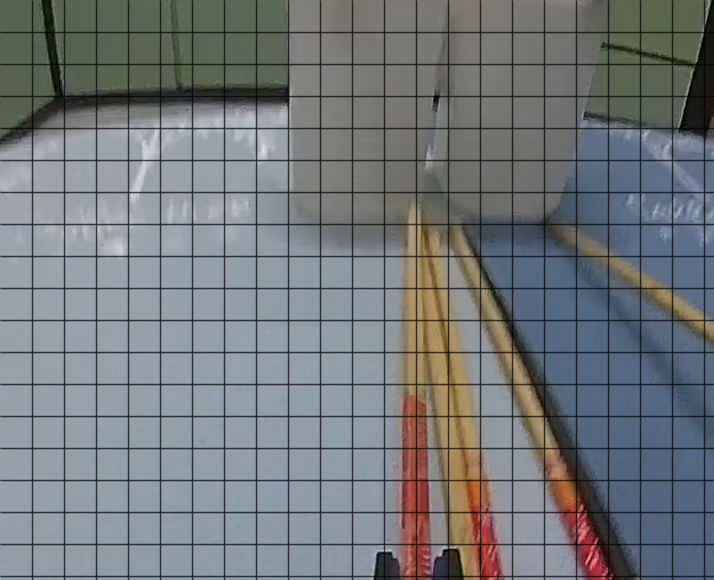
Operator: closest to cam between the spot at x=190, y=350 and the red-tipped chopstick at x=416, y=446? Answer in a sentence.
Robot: The red-tipped chopstick at x=416, y=446 is the nearer one.
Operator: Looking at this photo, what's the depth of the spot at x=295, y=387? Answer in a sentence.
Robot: It's 22.6 cm away.
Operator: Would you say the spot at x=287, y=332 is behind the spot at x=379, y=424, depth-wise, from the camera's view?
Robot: Yes
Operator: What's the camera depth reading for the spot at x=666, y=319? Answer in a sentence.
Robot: The depth is 26.6 cm.
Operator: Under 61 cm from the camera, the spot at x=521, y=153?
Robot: Yes
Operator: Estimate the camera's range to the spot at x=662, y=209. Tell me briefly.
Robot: 35.4 cm, roughly.
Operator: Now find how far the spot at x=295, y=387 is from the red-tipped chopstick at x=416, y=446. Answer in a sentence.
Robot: It's about 5.4 cm.
